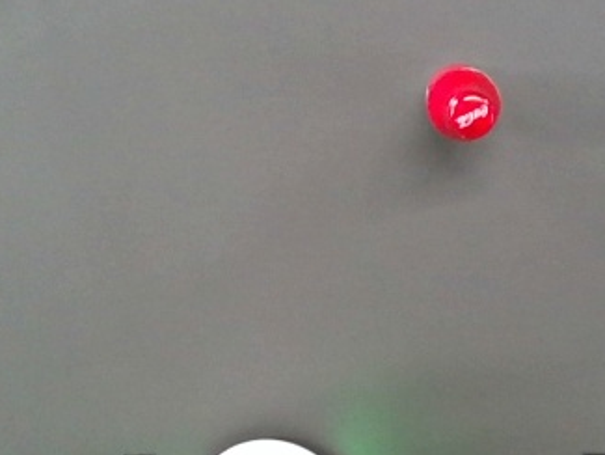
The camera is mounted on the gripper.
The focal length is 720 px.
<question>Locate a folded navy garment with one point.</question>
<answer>Not in this picture</answer>
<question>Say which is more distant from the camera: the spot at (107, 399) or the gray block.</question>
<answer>Not found</answer>
